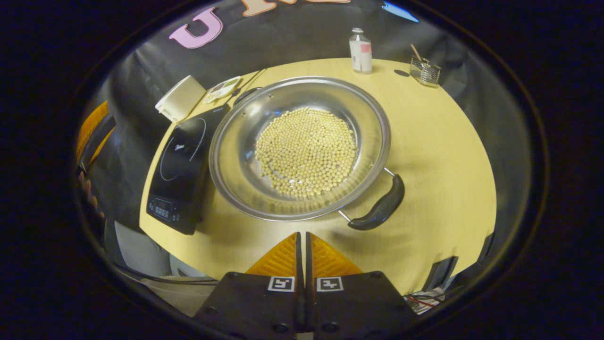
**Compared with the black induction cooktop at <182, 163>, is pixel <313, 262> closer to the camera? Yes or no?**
yes

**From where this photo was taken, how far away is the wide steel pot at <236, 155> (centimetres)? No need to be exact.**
24 centimetres

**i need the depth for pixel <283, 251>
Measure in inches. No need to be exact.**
4 inches

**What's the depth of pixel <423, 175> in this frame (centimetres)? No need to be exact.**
20 centimetres

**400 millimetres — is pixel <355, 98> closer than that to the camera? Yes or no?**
yes

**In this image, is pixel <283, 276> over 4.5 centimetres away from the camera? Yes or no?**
yes

